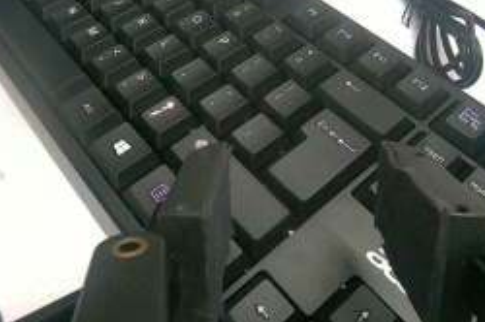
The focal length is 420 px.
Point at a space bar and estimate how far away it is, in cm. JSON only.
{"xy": [57, 76], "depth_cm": 16.4}
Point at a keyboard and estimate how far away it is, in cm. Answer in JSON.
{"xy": [169, 51], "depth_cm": 16.8}
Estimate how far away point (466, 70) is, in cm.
17.1
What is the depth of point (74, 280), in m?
0.136
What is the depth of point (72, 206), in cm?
15.2
